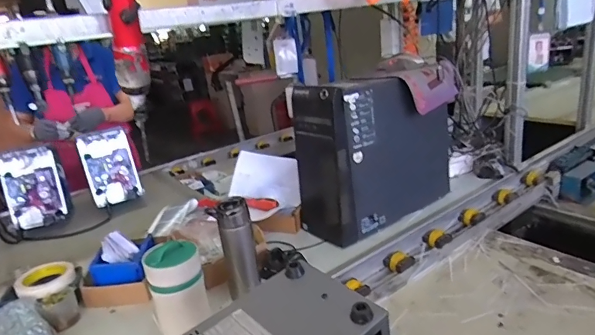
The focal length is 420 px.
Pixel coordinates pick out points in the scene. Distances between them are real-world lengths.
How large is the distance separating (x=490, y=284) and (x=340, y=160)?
0.430 m

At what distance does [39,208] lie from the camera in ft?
4.400

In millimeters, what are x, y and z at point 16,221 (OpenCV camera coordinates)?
(-897, 173, 1335)

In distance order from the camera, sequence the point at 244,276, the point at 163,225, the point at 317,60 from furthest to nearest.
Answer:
the point at 317,60 → the point at 163,225 → the point at 244,276

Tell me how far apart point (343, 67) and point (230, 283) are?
884 mm

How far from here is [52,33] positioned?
51.2 centimetres

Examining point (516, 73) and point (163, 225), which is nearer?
point (163, 225)

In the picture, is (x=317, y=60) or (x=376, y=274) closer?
(x=376, y=274)

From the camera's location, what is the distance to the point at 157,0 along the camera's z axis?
1.083 metres

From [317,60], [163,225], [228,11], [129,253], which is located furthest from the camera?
[317,60]

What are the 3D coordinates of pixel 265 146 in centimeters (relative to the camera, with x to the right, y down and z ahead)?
(-16.2, -10.5, 212.4)

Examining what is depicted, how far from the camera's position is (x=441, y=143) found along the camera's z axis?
116.1 cm

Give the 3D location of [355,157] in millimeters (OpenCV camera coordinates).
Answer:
(135, -24, 973)

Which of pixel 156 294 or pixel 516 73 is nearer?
pixel 156 294

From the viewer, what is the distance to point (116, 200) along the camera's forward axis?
1.433 m

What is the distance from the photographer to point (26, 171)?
1.332 m

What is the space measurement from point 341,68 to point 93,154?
0.895 meters

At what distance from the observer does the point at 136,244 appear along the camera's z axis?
3.203 ft

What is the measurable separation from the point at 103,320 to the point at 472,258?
2.773 ft

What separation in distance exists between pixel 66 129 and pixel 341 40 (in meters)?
1.073

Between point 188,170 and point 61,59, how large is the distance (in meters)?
0.988

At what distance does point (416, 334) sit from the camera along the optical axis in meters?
0.815

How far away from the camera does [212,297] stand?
87.9 cm
